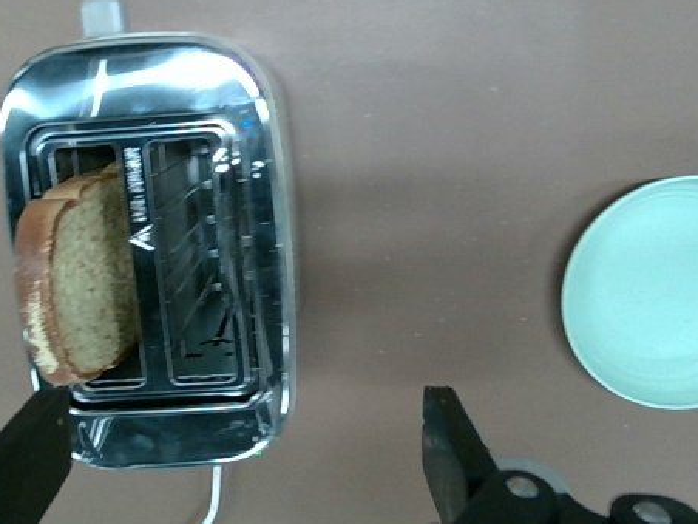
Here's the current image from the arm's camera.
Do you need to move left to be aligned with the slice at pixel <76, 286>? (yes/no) Yes
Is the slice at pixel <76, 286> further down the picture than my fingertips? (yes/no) No.
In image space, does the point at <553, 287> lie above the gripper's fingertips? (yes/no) Yes.
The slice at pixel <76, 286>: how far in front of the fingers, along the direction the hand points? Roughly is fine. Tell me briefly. To be level with the slice at pixel <76, 286>, the gripper must still advance 14 cm.
